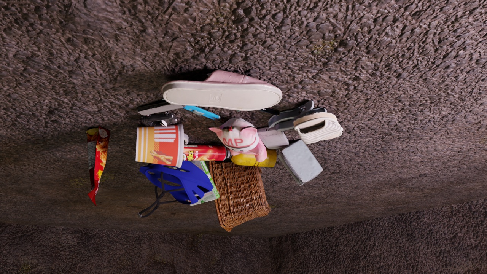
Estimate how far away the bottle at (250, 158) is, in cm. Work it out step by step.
Edge pixels: (230, 158), (276, 158)
Physical span across the line of sight ~ 15.6 cm
Span in the image = 276 - 230 = 46 px
Focal length ~ 350 px
Distance = focal length * physical span / span in the image = 350 * 15.6 / 46 = 118.7 cm
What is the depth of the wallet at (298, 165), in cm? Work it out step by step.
Edge pixels: (288, 145), (312, 179)
Physical span across the line of sight ~ 13.5 cm
Span in the image = sqrt((312 - 288)**2 + (179 - 145)**2) = 42 px
Distance = focal length * physical span / span in the image = 350 * 13.5 / 42 = 112.5 cm
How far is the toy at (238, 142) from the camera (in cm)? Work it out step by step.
Edge pixels: (226, 121), (262, 161)
Physical span across the line of sight ~ 15.7 cm
Span in the image = sqrt((262 - 226)**2 + (161 - 121)**2) = 54 px
Distance = focal length * physical span / span in the image = 350 * 15.7 / 54 = 101.8 cm
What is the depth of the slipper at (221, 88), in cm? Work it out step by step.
Edge pixels: (162, 86), (281, 96)
Physical span across the line of sight ~ 26.9 cm
Span in the image = sqrt((281 - 162)**2 + (96 - 86)**2) = 119 px
Distance = focal length * physical span / span in the image = 350 * 26.9 / 119 = 79.1 cm
